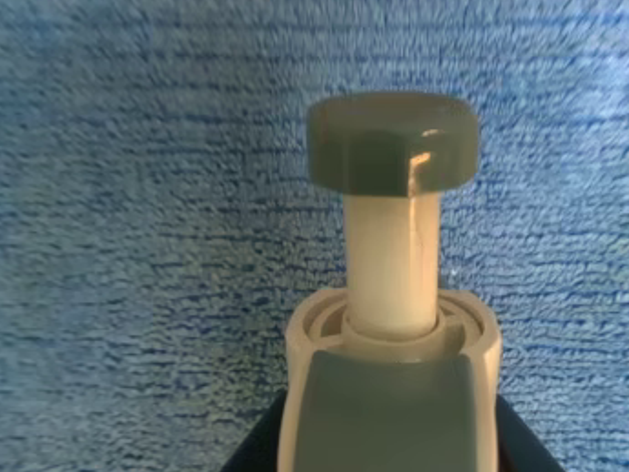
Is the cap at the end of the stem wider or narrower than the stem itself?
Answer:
The cap is wider than the stem.
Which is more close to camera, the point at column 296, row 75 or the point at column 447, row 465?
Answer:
The point at column 447, row 465
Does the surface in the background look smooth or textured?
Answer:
Textured, with fine lines
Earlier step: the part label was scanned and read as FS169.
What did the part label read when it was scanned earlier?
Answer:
The part label read FS169.
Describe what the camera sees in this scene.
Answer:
A beige and dark grey object with a stem and a wide cap is in view, over a blue textured surface with fine horizontal lines. Dark shapes show on both sides of the object at the bottom edge of the view. It isn't clear what the object is.
